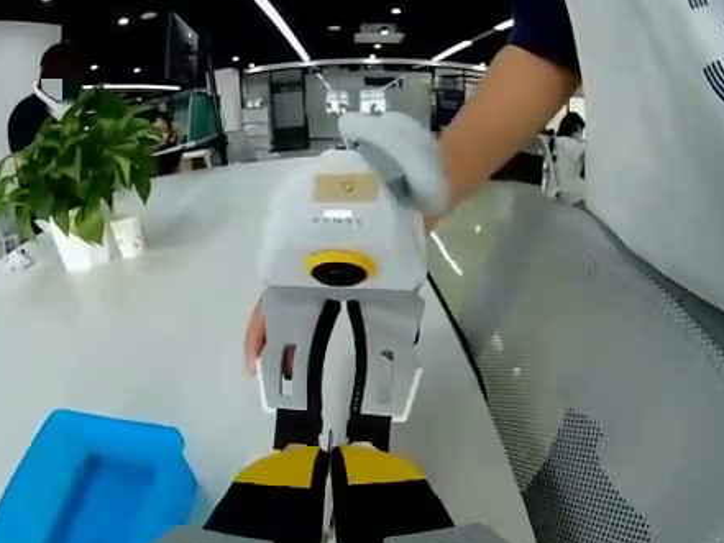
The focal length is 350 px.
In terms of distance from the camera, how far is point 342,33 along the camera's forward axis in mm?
4481

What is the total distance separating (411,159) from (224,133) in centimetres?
180.9

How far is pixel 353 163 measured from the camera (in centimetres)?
13.7

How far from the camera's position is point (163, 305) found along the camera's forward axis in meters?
0.401

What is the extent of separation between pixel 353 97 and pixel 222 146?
405.8 centimetres

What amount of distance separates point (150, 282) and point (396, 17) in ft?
16.958

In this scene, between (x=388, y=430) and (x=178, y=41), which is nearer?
(x=388, y=430)

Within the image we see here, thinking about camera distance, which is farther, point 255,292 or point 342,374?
point 255,292

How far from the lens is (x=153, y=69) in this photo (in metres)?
3.736

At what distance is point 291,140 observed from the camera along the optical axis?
5.274 meters

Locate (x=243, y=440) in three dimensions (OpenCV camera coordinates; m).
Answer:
(-0.087, 0.127, 0.227)

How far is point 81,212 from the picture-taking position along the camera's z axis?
1.399ft

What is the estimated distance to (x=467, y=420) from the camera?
24.6 centimetres

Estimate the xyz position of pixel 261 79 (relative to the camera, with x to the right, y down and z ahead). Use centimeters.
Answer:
(-153.2, -314.8, 483.0)

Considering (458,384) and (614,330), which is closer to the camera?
(614,330)

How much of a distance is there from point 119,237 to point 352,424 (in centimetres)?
60.1

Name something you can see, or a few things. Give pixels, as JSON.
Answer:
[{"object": "tweezers", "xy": [327, 453]}, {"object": "white jersey", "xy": [682, 92]}]

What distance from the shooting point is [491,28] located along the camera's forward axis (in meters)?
3.976
